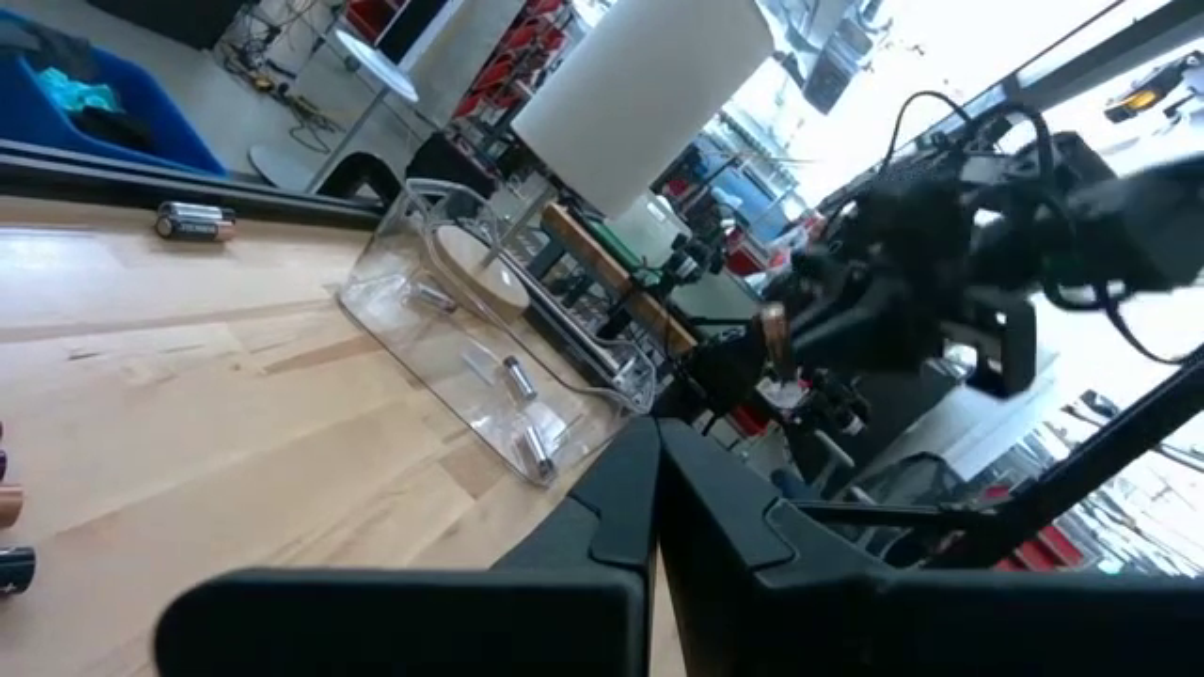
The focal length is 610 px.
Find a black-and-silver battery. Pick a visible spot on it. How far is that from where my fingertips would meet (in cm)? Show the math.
Where the fingertips would meet: pixel (663, 450), depth ≈ 11.0 cm
Black-and-silver battery: pixel (190, 222), depth ≈ 38.3 cm
Ahead = object depth - fingertip depth = 38.3 - 11.0 = 27.3 cm
Right of the fingertips ≈ -27.4 cm
Down from the fingertips ≈ -9.6 cm
Total distance = sqrt(ahead^2 + right^2 + down^2) = sqrt(27.3^2 + (-27.4)^2 + (-9.6)^2) = 39.9 cm
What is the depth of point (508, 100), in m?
4.94
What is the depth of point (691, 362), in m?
0.77
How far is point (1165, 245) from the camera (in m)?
0.31
